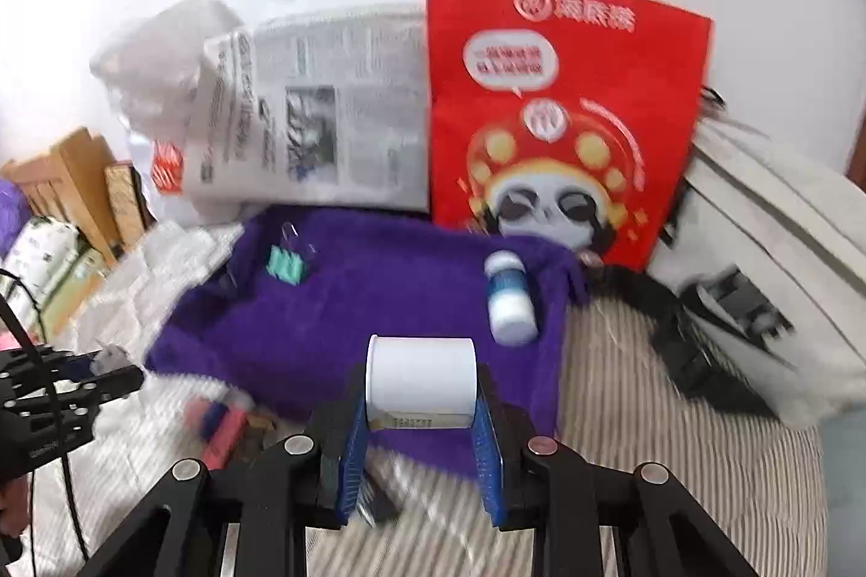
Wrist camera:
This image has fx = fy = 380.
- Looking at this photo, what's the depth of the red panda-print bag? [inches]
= 10.0
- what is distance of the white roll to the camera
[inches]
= 3.9
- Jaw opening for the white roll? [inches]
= 1.2
